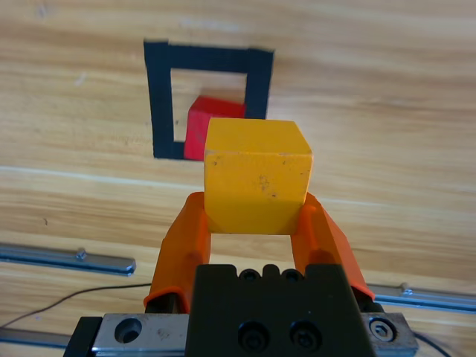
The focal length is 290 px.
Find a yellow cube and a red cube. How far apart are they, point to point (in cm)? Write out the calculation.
Yellow cube: pixel (258, 159), depth: about 11.5 cm
Red cube: pixel (205, 108), depth: about 22.1 cm
Offset across the image: about 5.8 cm
Depth offset = 22.1 - 11.5 = 10.6 cm
Total distance = sqrt(offset across the image^2 + depth offset^2) = sqrt(5.8^2 + 10.6^2) = 12.1 cm
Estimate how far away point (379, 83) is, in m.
0.228
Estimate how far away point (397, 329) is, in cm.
7.6
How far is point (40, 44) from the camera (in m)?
0.234
